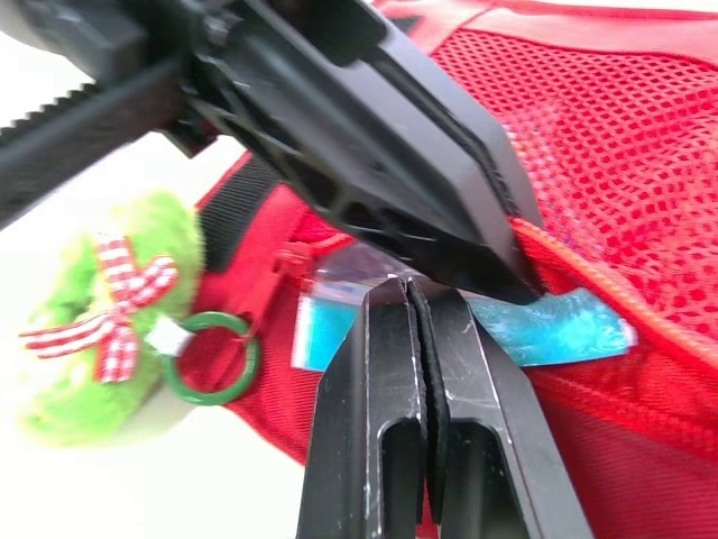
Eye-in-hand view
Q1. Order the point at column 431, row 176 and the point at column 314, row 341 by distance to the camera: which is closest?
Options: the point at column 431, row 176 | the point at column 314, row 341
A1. the point at column 431, row 176

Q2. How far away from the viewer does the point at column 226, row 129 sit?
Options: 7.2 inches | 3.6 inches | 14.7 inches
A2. 3.6 inches

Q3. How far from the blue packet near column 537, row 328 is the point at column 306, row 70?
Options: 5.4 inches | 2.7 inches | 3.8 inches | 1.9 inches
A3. 2.7 inches

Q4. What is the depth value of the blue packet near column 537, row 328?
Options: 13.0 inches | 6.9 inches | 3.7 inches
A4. 3.7 inches

